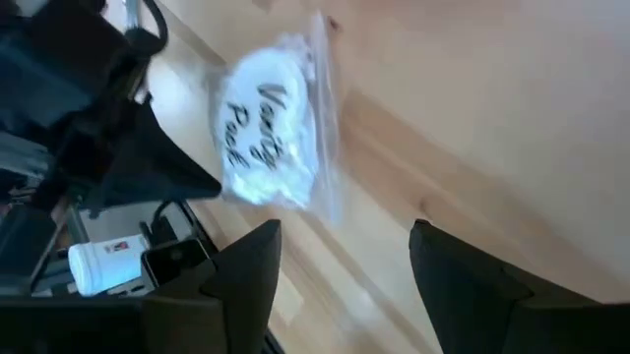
The photo places the point at (427, 89) at a depth of 127 mm.
The camera is separated from the point at (271, 71) by 174 mm.
The estimated depth of the point at (601, 101) from the camera is 91 mm.
Seen from the camera, the point at (531, 280) lies at a depth of 64 mm.
